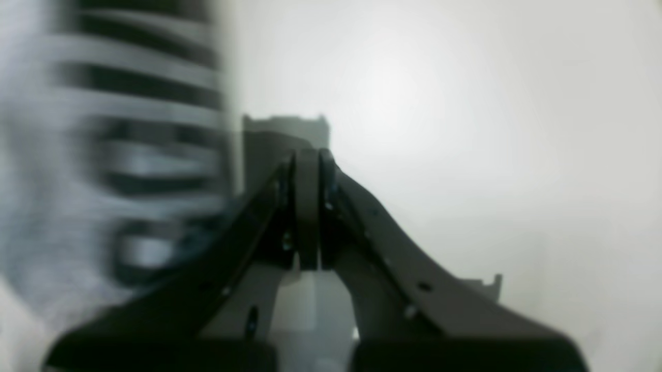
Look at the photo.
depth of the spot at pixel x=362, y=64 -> Approximately 10.2 cm
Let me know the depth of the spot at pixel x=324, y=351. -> Approximately 13.8 cm
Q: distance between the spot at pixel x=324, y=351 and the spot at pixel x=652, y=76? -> Approximately 17.2 cm
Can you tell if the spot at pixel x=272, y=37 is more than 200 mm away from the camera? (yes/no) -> No
